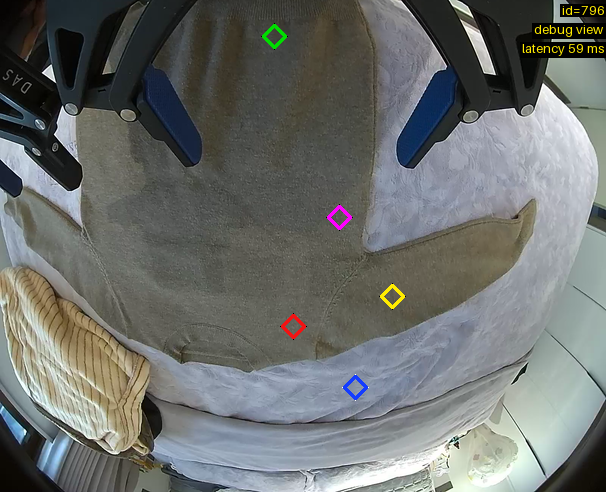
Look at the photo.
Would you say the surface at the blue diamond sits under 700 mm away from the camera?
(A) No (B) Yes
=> B
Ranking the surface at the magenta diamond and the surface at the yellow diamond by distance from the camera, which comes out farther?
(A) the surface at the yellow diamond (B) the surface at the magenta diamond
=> A
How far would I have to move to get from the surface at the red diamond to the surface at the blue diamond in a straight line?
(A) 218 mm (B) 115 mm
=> A
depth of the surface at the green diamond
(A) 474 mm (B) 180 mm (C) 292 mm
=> B
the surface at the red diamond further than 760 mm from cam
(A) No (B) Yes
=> A
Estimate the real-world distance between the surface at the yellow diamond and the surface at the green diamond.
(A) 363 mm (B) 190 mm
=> A
